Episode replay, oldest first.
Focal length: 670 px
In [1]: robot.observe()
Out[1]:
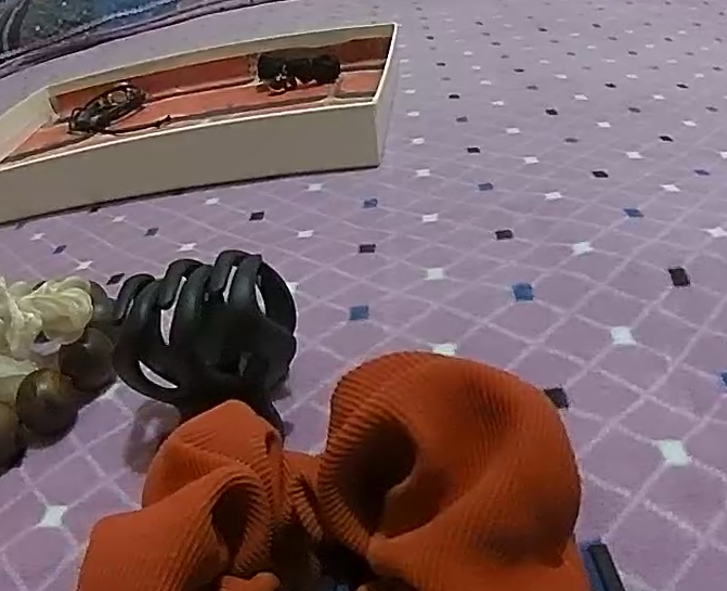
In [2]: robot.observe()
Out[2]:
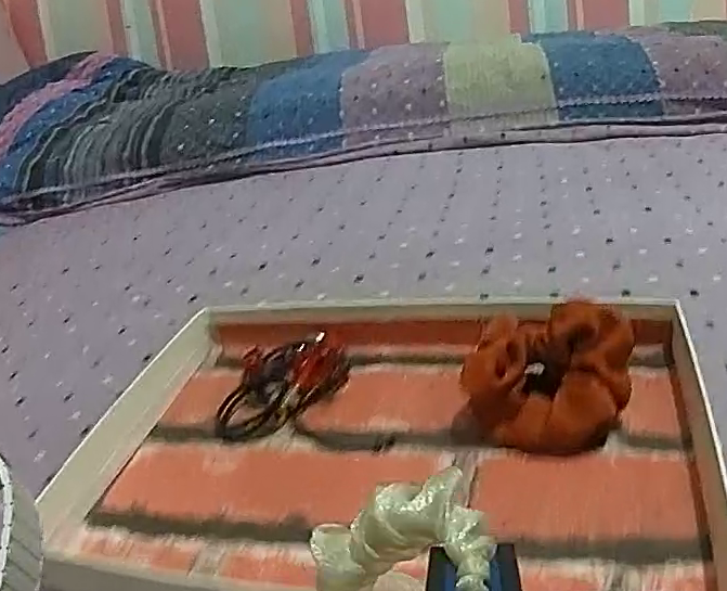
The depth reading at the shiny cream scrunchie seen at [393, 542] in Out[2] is 0.118 m.
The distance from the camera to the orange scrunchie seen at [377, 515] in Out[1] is 0.092 m.
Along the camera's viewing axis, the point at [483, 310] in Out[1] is 0.207 m out.
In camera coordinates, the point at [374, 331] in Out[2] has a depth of 0.450 m.
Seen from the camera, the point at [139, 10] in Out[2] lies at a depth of 1.675 m.
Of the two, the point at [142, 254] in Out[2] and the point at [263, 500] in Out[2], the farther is the point at [142, 254] in Out[2].
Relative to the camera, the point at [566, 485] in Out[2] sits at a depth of 0.303 m.
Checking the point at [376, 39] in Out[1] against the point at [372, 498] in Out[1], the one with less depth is the point at [372, 498] in Out[1].
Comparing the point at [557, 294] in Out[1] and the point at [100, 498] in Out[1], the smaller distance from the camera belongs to the point at [100, 498] in Out[1].
